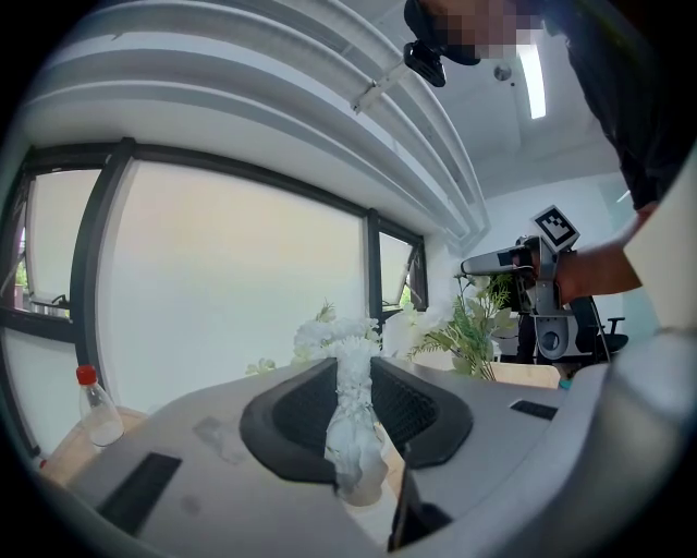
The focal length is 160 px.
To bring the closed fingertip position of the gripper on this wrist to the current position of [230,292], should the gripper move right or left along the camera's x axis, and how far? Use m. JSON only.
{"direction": "left", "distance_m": 0.553}

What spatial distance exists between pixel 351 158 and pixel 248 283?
82.4cm

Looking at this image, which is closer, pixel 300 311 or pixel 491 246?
pixel 300 311

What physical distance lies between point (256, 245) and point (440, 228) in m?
1.589

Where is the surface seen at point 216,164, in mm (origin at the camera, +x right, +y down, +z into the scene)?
(-635, -546, 552)

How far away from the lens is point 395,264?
60.94 inches

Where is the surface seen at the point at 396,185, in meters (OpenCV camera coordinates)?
(0.316, -0.634, 1.006)

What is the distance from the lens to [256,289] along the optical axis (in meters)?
0.730

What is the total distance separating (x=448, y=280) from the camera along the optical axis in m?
1.501

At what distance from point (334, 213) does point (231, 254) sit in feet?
2.267

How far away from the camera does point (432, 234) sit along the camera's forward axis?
159.7cm

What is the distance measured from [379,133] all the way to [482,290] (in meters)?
0.956

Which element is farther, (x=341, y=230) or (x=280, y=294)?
(x=341, y=230)

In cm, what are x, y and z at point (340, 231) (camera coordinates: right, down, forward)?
(-6.9, -32.4, 109.1)

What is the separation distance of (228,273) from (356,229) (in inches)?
34.75

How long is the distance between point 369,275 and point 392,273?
17.57 inches

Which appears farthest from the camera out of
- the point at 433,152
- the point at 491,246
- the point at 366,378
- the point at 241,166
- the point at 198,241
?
the point at 491,246

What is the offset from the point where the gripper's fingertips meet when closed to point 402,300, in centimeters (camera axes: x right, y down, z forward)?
(54.7, 17.3, 159.1)

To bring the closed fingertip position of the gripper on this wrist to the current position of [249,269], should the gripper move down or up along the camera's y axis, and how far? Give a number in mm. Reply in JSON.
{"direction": "up", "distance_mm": 98}

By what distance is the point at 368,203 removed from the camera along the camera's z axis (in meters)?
1.096

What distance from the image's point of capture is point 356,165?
0.780 m

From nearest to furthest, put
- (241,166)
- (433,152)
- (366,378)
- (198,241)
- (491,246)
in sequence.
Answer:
1. (366,378)
2. (198,241)
3. (241,166)
4. (433,152)
5. (491,246)

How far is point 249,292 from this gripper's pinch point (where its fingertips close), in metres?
0.769

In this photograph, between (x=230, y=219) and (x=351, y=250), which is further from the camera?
(x=351, y=250)

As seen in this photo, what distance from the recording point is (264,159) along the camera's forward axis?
643 mm

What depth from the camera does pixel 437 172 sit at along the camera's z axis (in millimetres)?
956

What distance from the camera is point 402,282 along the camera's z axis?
165.9 cm
